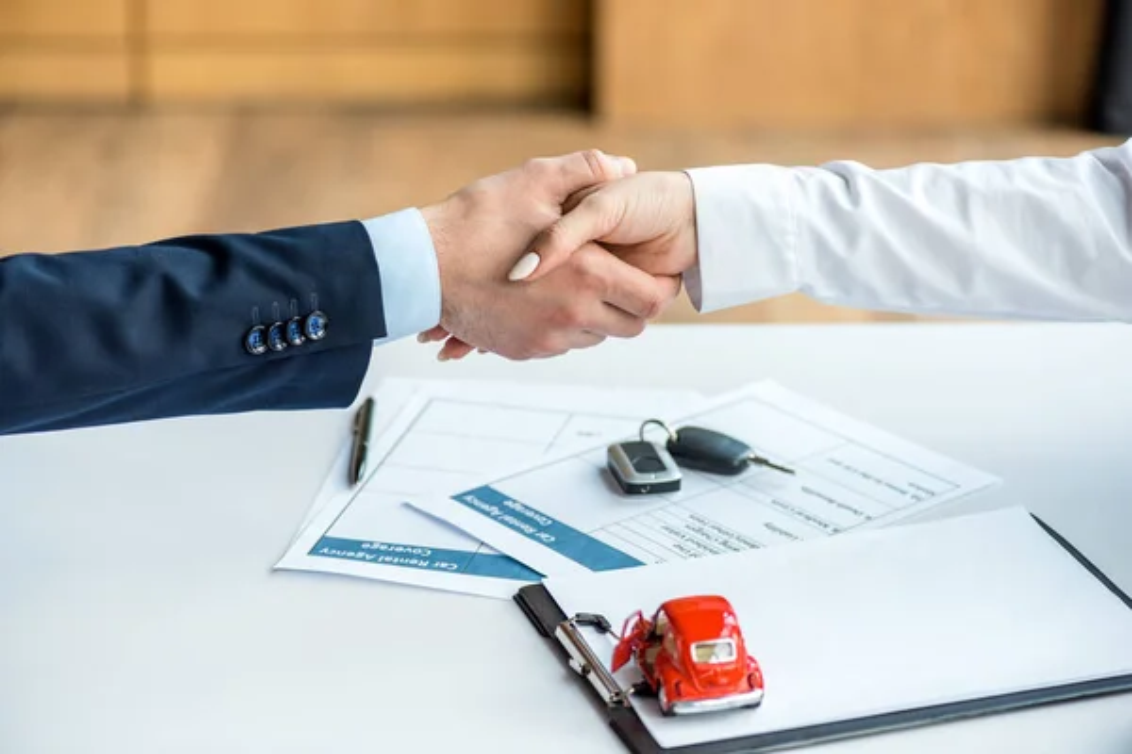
Looking at this photo, what's the depth of the car key seen at (714, 451) (m)? Reply in plain English.
=> The car key seen at (714, 451) has a depth from the camera of 1.55 metres.
Looking at this photo, what's the depth of the black clipboard clip (m)? Reply in plain English.
=> The black clipboard clip has a depth from the camera of 1.32 metres.
Looking at this photo, what's the depth of the black pen (m)? Reply in plain English.
=> The black pen has a depth from the camera of 1.58 metres.
Looking at this photo, what's the depth of the printed form seen at (714, 508) (m)? Reply in plain English.
=> The printed form seen at (714, 508) has a depth from the camera of 1.50 metres.
Looking at this photo, what's the depth of the white dress shirt cuff seen at (742, 236) (m)? Reply in plain English.
=> The white dress shirt cuff seen at (742, 236) has a depth from the camera of 1.64 metres.
